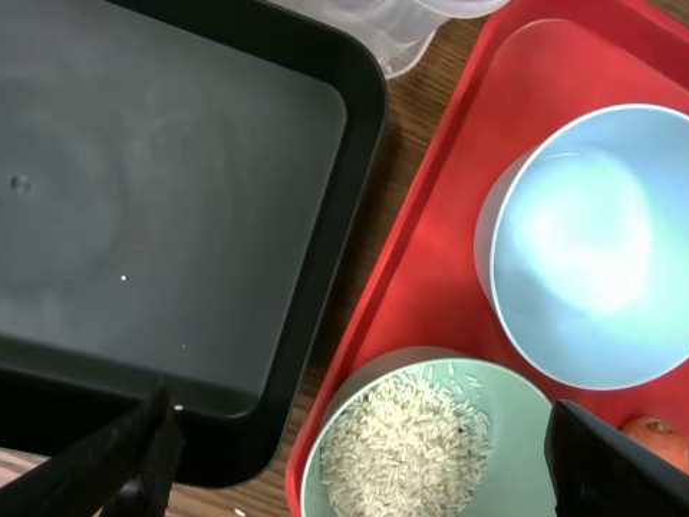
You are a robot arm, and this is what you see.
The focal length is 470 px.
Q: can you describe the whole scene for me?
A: looking down at a wood-grain surface, there's an almost empty black tray on the left and a red tray on the right. the red tray has a light blue bowl, a mint green bowl with rice grains in it, and part of an orange-brown item at the edge. some clear plastic containers are partly visible at the top, and dark gripper fingers reach in from the bottom.
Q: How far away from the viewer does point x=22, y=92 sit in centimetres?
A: 19.8
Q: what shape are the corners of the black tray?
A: the corners of the black tray are rounded.
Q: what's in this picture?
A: a black tray sits next to a red tray that holds a pale blue bowl and a pale green bowl of rice, all on a wooden surface.
